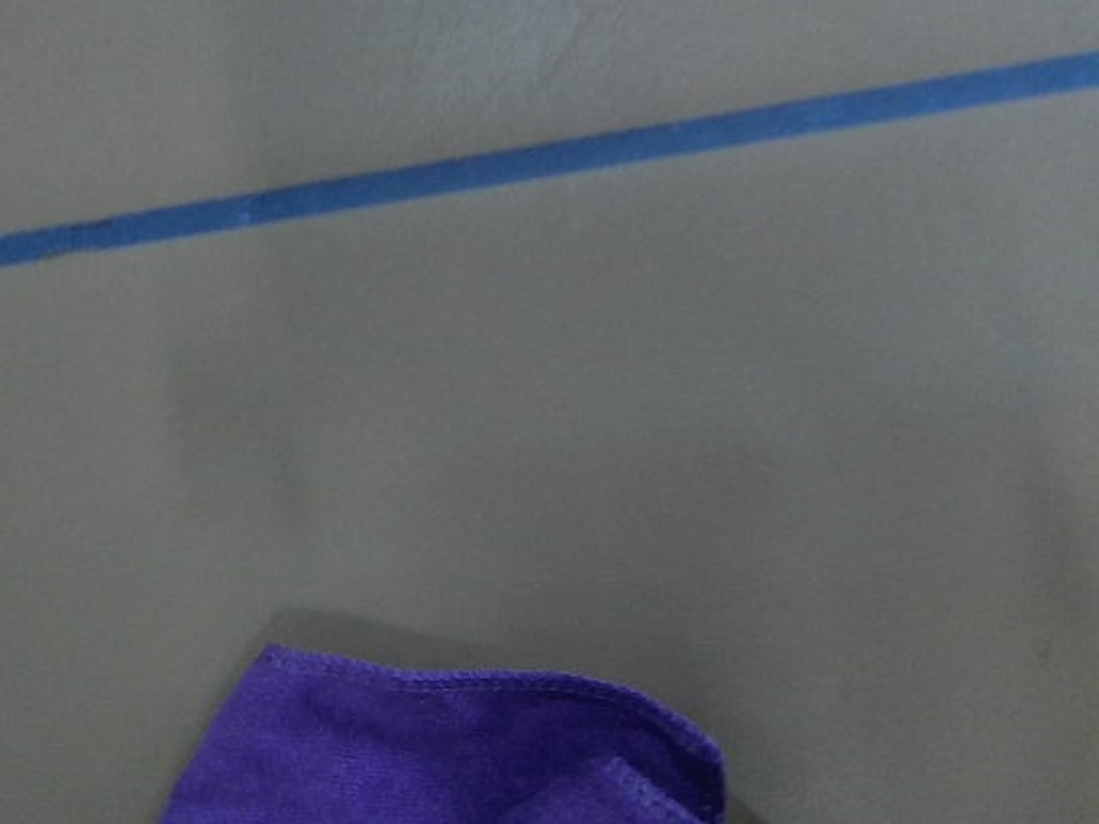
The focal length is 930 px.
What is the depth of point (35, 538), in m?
0.273
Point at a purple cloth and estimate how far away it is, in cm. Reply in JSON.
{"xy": [324, 738], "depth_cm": 24.8}
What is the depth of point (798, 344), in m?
0.255
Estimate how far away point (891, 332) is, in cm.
25.3
